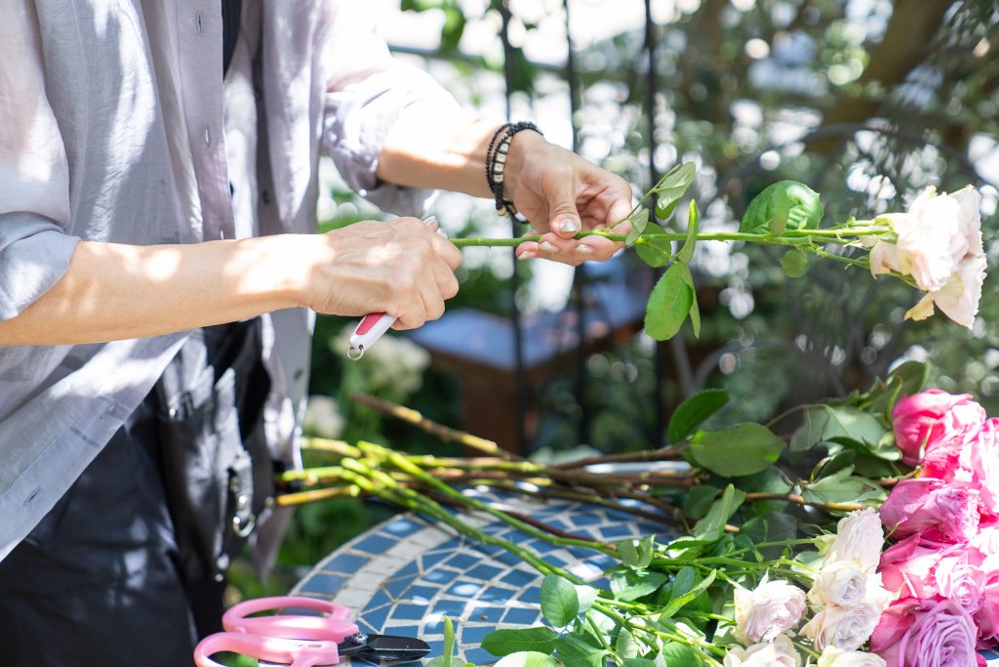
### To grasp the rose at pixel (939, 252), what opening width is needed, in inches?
Around 3.4 in

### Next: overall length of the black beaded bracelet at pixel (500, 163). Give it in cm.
Around 7.1 cm

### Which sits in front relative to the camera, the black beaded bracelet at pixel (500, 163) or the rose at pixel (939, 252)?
The rose

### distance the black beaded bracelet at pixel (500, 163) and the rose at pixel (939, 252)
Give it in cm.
Around 37.3 cm

